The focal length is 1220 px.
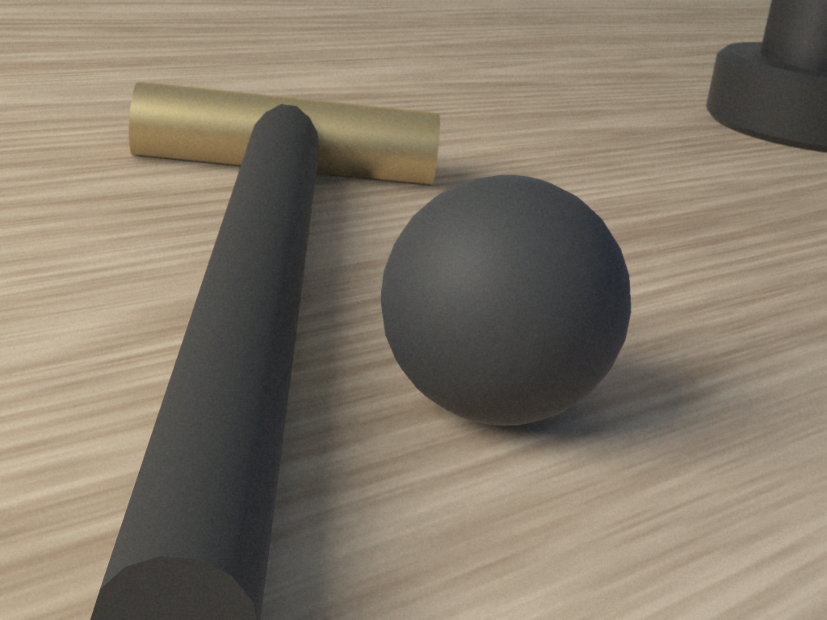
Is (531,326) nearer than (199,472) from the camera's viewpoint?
No

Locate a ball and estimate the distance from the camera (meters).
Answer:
(505, 299), 0.250 meters

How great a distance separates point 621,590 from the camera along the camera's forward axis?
227mm

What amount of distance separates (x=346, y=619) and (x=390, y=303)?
0.261 feet

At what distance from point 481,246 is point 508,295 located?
12mm

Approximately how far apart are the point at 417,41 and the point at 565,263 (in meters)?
0.500

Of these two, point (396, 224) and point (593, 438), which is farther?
point (396, 224)

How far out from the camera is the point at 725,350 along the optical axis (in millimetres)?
341

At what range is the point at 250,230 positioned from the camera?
0.311 m

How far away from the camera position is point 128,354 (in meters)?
0.295

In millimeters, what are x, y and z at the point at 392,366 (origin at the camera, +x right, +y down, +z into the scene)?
(-5, 14, 306)

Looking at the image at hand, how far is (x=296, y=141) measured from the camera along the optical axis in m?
0.399

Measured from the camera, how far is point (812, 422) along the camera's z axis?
30.4cm

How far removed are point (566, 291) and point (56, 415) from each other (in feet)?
0.369

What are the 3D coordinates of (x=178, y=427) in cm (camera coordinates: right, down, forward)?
(-4.2, 2.1, 21.6)

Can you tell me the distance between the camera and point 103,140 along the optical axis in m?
0.460

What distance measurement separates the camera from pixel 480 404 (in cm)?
26.2

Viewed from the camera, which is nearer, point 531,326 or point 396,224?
point 531,326
